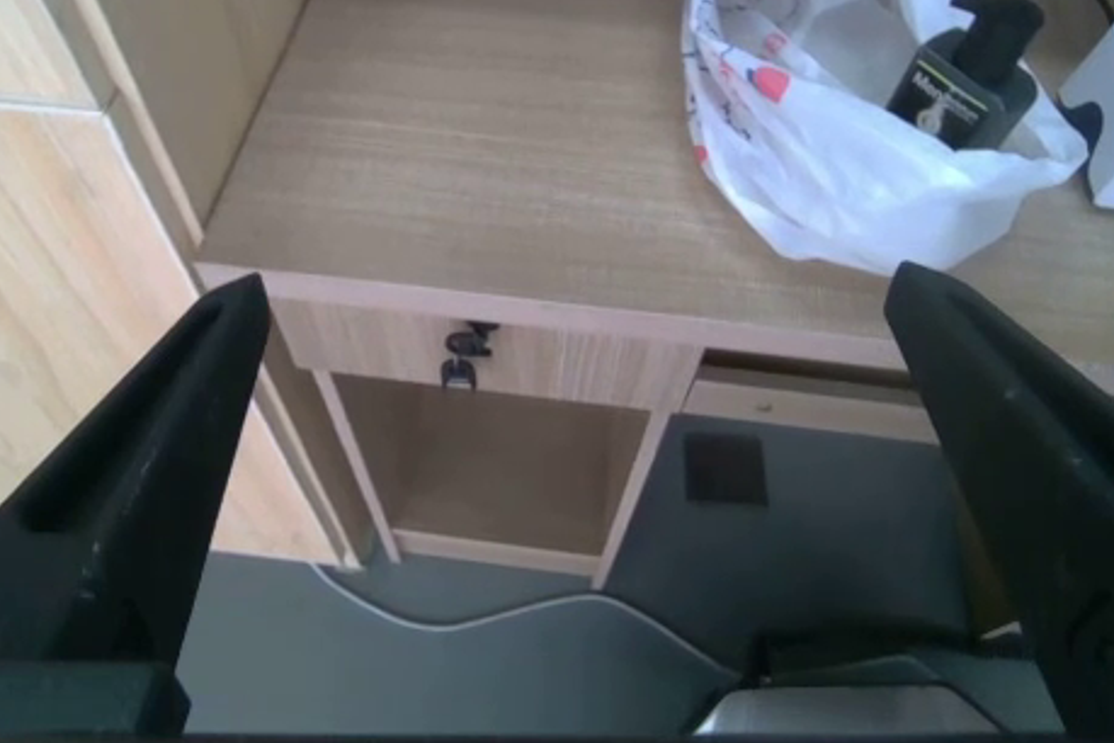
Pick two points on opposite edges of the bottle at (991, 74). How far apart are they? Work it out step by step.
Real span ≈ 6.2 cm
Edges: (932, 40), (1035, 99)
Span in the image = √((1035 − 932)² + (99 − 40)²) = 119 px
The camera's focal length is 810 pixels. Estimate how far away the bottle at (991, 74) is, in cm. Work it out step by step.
Depth = focal length × real span / span in the image = 810 × 6.2 / 119 = 42.2 cm
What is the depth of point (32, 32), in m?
0.349
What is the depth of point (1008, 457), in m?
0.100
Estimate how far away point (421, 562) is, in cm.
109.1
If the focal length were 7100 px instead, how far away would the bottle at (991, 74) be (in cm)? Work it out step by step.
Depth = focal length × real span / span in the image = 7100 × 6.2 / 119 = 369.9 cm
